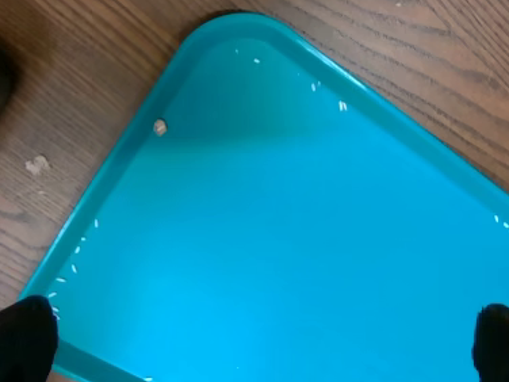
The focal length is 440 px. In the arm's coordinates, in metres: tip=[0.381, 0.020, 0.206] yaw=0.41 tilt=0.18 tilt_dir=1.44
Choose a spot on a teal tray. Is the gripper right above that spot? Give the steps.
Teal tray: pixel (284, 253)
Spot straight below the gripper: (235, 123)
Error right in the image ≈ 0.037 m
Error up in the image ≈ -0.099 m
Image right, in the arm's axes = (cos(yaw), sin(yaw)) = (cos(0.41), sin(0.41)) = (0.917, 0.399)
Image up, in the arm's axes = (-sin(yaw), cos(yaw)) = (-0.399, 0.917)
Move = error right × image right + error up × image up = 0.037 × (0.917, 0.399) + (-0.099) × (-0.399, 0.917) = (0.073, -0.076) m
New position = tip + move = (0.381, 0.020) + (0.073, -0.076) = (0.454, -0.056) m
Distance to move = √(0.073² + (-0.076)²) = 0.105 m
Lined up (within 0.02 m)? 0.105 ≥ 0.02, so no
